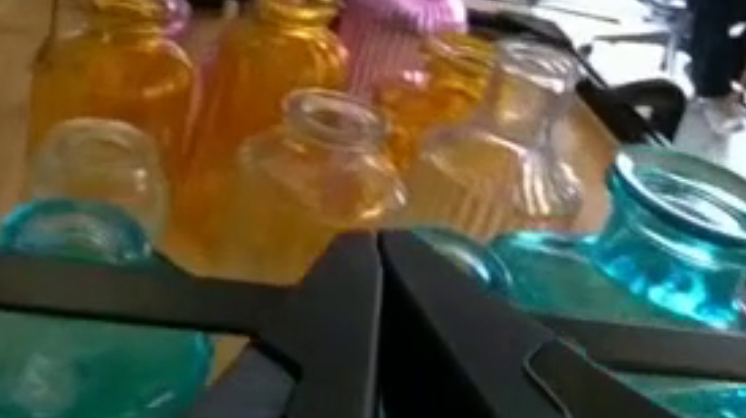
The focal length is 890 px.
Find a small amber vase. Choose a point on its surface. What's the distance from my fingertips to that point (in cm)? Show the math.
Where the fingertips would meet: at (384, 267), depth: about 10.9 cm
Small amber vase: at (115, 74), depth: about 32.5 cm
Forward = object depth - fingertip depth = 32.5 - 10.9 = 21.6 cm
Right of the fingertips: about -7.8 cm
Down from the fingertips: about -3.4 cm
Straight-line distance = sqrt(forward^2 + right^2 + down^2) = sqrt(21.6^2 + (-7.8)^2 + (-3.4)^2) = 23.2 cm
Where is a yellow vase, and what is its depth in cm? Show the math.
Location: (316, 177)
Edges: (238, 173), (393, 212)
Size in pixels = sqrt((393 - 238)^2 + (212 - 173)^2) = 160 px
Real size: about 5.4 cm
Depth = focal length * real size / size in pixels = 890 * 5.4 / 160 = 30.0 cm
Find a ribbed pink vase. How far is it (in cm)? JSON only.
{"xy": [405, 6], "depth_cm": 42.0}
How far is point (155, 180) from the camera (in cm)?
28.0
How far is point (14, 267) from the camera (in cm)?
12.8
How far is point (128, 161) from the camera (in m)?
0.275
